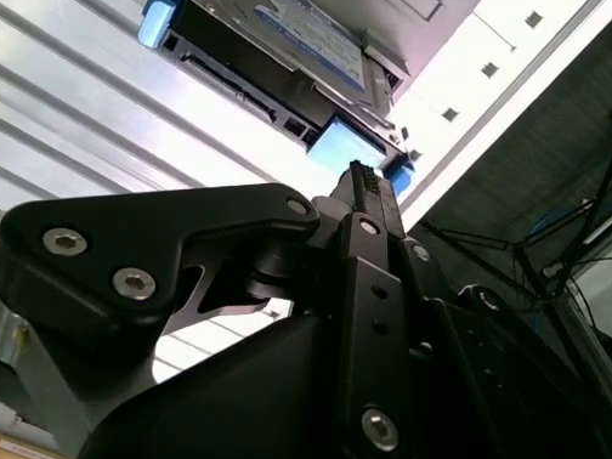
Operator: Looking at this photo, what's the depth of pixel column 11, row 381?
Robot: Approx. 8.5 cm.
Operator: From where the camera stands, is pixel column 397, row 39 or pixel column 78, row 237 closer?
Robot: Pixel column 78, row 237.
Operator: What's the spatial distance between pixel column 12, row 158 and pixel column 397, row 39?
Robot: Approx. 30.0 cm.
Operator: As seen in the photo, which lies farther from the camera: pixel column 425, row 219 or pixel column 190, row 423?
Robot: Pixel column 425, row 219.
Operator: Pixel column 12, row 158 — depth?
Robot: Approx. 37.7 cm.
